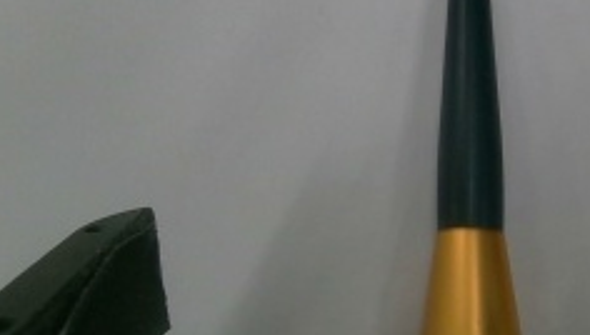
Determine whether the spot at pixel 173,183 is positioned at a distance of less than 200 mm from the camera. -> Yes.
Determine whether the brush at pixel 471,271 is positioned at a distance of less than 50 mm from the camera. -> No.
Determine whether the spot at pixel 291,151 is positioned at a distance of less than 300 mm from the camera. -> Yes.
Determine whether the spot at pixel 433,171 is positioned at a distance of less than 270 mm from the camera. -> Yes.
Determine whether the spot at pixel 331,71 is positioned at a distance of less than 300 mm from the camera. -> Yes.
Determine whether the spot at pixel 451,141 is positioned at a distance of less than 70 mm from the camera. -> No.
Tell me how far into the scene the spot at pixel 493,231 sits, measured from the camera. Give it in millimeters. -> Approx. 130 mm.
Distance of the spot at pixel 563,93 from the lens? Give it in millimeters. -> Approx. 152 mm.
